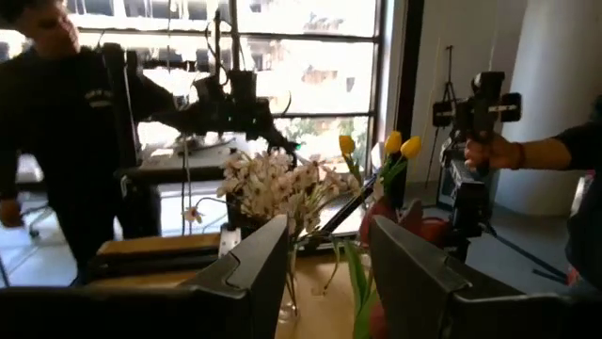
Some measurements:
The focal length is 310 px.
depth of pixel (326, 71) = 3.51m
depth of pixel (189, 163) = 1.08m
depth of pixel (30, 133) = 0.99m
